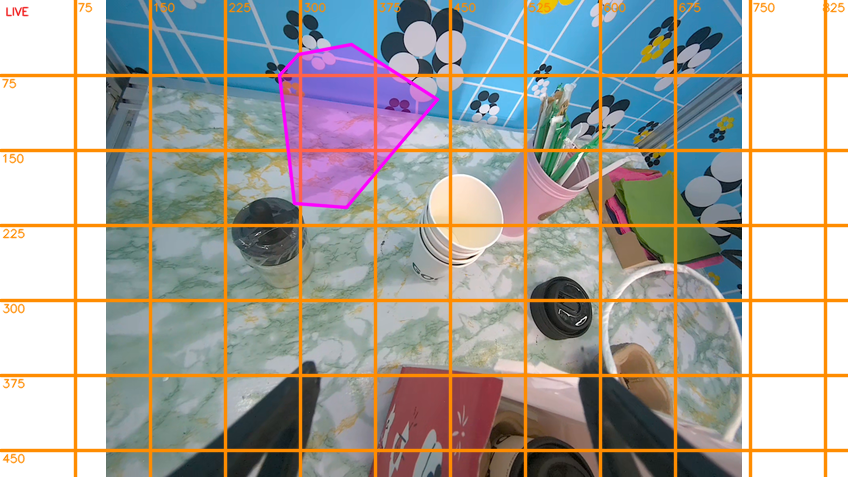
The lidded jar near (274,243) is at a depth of 277 millimetres.
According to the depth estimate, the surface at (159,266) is 345 millimetres from the camera.
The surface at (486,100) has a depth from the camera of 563 millimetres.
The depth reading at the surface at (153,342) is 320 millimetres.
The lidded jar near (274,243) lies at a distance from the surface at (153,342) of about 177 millimetres.
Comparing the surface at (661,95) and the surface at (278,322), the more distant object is the surface at (661,95).
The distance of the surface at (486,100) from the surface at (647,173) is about 437 millimetres.
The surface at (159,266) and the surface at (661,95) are 1019 millimetres apart.
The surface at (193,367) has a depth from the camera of 320 millimetres.
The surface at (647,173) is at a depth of 602 millimetres.
